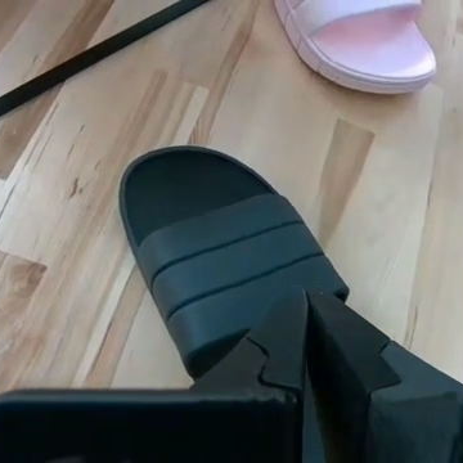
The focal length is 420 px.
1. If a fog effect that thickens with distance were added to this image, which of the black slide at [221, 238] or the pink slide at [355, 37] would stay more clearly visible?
the black slide
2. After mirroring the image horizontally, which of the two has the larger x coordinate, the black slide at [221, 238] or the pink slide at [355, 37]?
the black slide
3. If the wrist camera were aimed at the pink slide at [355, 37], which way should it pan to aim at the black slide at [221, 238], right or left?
left
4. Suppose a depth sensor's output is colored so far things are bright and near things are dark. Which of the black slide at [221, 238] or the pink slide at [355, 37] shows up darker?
the black slide
